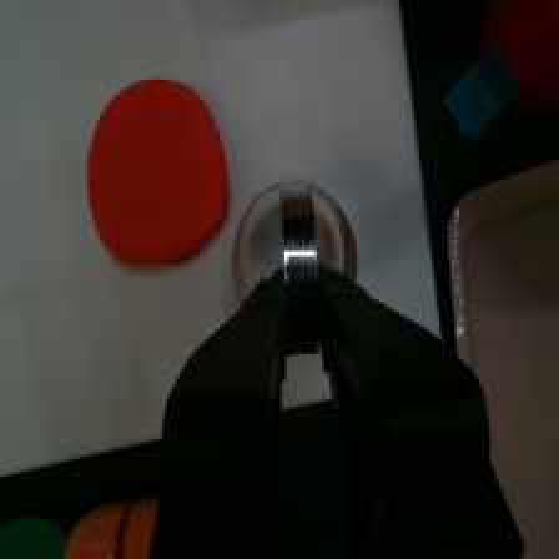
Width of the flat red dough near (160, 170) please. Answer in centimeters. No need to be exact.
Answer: Approximately 8 cm.
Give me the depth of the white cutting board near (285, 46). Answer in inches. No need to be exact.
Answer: Looks like 9 in.
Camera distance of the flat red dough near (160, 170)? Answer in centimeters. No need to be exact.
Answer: Roughly 22 cm from the viewpoint.
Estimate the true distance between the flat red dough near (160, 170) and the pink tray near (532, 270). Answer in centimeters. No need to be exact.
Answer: They're about 23 cm apart.
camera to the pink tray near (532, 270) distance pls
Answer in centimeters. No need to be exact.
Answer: Depth: 24 cm.
